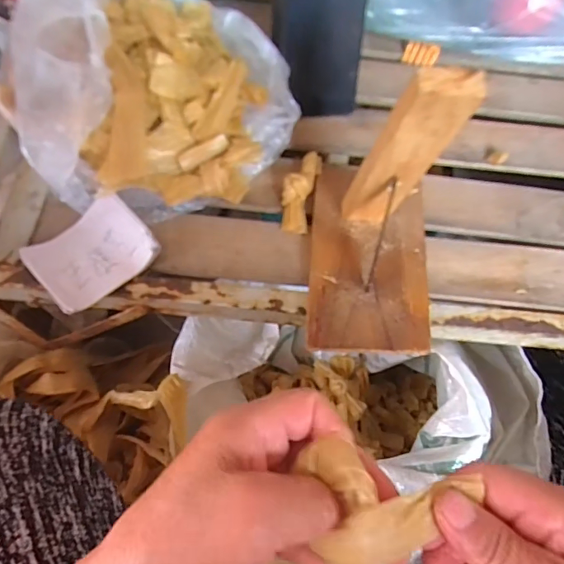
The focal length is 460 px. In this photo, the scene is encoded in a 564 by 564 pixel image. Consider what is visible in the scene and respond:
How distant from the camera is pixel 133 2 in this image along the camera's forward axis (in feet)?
1.504

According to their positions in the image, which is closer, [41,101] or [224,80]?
[41,101]

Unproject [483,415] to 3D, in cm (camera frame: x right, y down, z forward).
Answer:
(17.6, 11.7, 40.0)

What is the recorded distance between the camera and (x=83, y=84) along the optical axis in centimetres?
37.6

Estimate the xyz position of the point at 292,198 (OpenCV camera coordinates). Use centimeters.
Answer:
(0.9, -7.5, 41.2)

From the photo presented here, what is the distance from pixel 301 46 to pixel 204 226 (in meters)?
0.192

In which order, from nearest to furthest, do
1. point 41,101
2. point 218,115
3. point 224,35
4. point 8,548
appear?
point 8,548
point 41,101
point 218,115
point 224,35

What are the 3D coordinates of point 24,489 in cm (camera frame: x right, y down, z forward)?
(-17.4, 14.0, 30.9)

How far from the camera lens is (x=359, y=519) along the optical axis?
0.187 m

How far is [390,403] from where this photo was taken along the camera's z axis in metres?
0.563

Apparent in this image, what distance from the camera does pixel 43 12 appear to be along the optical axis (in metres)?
0.361

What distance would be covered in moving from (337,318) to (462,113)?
178 mm

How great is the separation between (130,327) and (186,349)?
294mm

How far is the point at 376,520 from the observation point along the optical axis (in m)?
0.187

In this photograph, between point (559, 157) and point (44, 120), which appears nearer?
point (44, 120)

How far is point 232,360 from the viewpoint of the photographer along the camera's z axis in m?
0.502

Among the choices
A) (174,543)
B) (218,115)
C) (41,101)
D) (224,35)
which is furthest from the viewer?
(224,35)

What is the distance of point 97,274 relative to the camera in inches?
15.22

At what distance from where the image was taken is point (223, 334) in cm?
52.5

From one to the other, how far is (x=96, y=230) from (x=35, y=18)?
0.553 ft

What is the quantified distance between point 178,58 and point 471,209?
311mm

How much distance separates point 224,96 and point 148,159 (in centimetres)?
9.3

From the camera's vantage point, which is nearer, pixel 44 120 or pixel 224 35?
pixel 44 120
